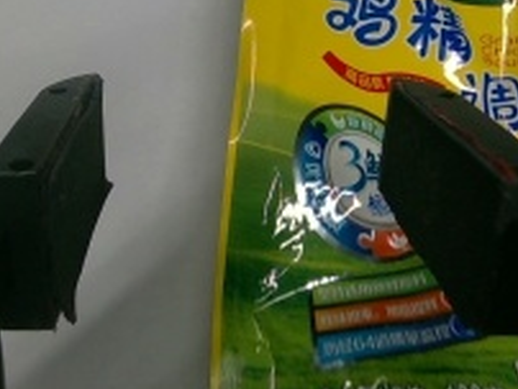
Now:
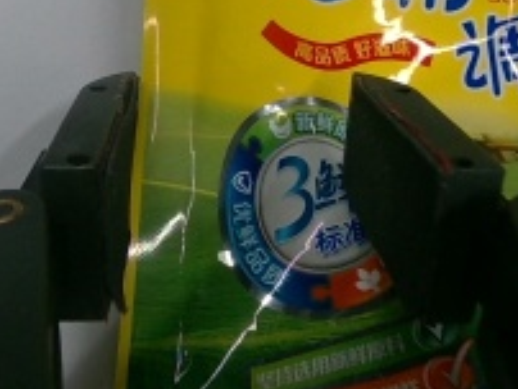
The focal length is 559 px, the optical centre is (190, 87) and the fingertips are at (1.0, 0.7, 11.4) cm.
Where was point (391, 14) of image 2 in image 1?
[413, 60]
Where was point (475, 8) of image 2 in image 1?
[475, 65]
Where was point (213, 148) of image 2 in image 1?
[290, 124]
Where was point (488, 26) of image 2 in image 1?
[484, 80]
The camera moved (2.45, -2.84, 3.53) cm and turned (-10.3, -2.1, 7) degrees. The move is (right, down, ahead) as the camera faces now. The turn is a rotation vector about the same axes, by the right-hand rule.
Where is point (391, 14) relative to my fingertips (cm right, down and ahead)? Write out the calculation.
Match in image 1: (413, 60)
Lens distortion: small
With the camera's turn undone = (413, 60) rotated by (10.3, 2.1, -7) degrees = (433, -74)
Shift in y = -74 - 14 = -88 px
Pixels from centre = -74 - 87 = -161 px
Depth = (focal length * move down - pixels from centre * move ahead) / shift = (559 * (-2.84) - (-161) * 3.53) / (-88) = (-1587.56 - (-568.33)) / (-88) = -1019.23 / (-88) = 11.6 cm
Right of the camera = (x - centre x) * depth / focal length = (391 - 190) * 11.6 / 559 = 4.2 cm
Down from the camera = (y - centre y) * depth / focal length = (14 - 87) * 11.6 / 559 = -1.5 cm
From the fingertips = (right, down, depth) - fingertips = (4.2, -1.5, 11.6) - (1.0, 0.7, 11.4) = (3.2, -2.2, 0.2) cm
Between the fingers? no
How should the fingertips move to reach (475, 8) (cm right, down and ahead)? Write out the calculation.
Match in image 1: (475, 65)
Lens distortion: small
With the camera's turn undone = (475, 65) rotated by (10.3, 2.1, -7) degrees = (499, -77)
Shift in y = -77 - 8 = -85 px
Pixels from centre = -77 - 87 = -164 px
Depth = (focal length * move down - pixels from centre * move ahead) / shift = (559 * (-2.84) - (-164) * 3.53) / (-85) = (-1587.56 - (-578.92)) / (-85) = -1008.64 / (-85) = 11.9 cm
Right of the camera = (x - centre x) * depth / focal length = (475 - 190) * 11.9 / 559 = 6.1 cm
Down from the camera = (y - centre y) * depth / focal length = (8 - 87) * 11.9 / 559 = -1.7 cm
From the fingertips = (right, down, depth) - fingertips = (6.1, -1.7, 11.9) - (1.0, 0.7, 11.4) = (5.1, -2.4, 0.5) cm
Between the fingers? no
